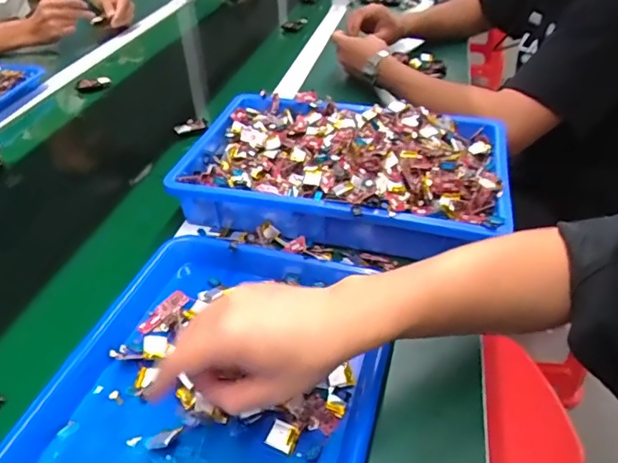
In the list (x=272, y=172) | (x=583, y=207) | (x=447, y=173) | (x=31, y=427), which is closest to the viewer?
(x=31, y=427)

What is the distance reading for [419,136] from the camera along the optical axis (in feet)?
1.88

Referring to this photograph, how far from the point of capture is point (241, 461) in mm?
371

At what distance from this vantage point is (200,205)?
0.57 m

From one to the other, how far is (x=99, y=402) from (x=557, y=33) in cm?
69.4

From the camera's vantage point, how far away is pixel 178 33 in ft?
4.36

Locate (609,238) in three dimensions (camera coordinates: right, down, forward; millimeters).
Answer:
(219, 5, 369)

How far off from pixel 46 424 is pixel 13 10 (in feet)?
3.82

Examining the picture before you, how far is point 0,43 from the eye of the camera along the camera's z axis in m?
1.04

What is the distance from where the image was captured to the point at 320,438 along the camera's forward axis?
0.38 m

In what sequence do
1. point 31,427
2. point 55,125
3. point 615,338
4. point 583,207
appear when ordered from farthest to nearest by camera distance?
point 55,125 → point 583,207 → point 31,427 → point 615,338

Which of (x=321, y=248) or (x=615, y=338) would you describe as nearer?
(x=615, y=338)

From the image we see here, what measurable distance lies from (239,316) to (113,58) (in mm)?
1050

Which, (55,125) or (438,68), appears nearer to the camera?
(438,68)

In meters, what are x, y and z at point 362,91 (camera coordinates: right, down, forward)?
(0.094, -0.246, 0.891)

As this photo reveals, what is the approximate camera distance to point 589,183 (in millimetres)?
763

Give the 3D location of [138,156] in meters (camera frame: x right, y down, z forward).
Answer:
(-0.451, -0.198, 1.338)

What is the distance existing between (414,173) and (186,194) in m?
0.25

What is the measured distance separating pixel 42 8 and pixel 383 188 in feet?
2.92

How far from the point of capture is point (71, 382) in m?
0.42

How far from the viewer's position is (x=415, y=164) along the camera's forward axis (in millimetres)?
538

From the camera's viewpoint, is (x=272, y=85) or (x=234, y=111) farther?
(x=272, y=85)

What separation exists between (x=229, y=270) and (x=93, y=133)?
3.018 feet
